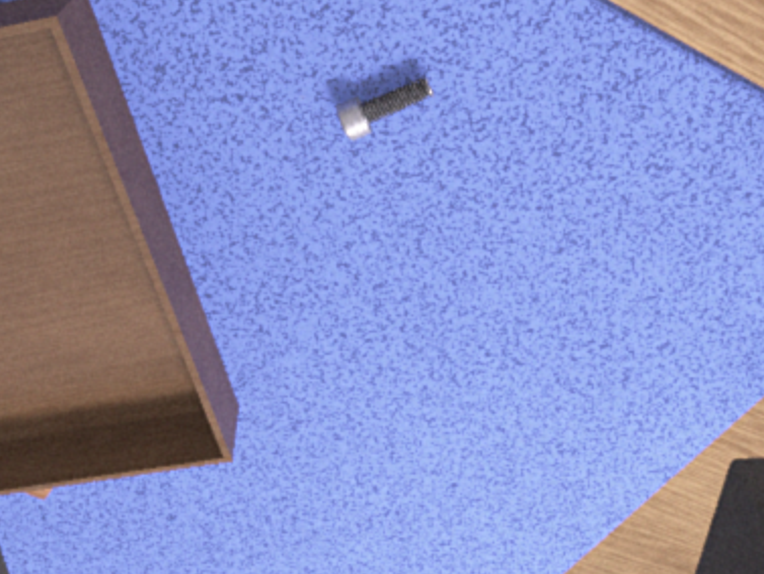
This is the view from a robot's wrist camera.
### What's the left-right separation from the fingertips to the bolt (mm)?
Right: 20 mm

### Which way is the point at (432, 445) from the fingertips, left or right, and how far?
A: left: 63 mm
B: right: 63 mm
B

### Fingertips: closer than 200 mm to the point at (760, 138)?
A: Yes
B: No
B

